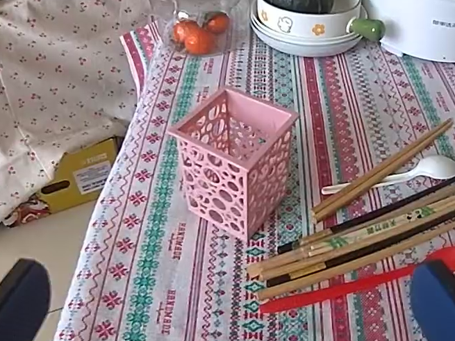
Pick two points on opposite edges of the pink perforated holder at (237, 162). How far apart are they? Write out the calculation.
Real span ≈ 11.9 cm
Opposite edges: (196, 214), (263, 100)
Span in the image = √((263 − 196)² + (214 − 100)²) = 132 px
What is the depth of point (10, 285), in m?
0.09
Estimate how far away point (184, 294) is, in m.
0.33
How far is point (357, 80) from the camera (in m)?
0.54
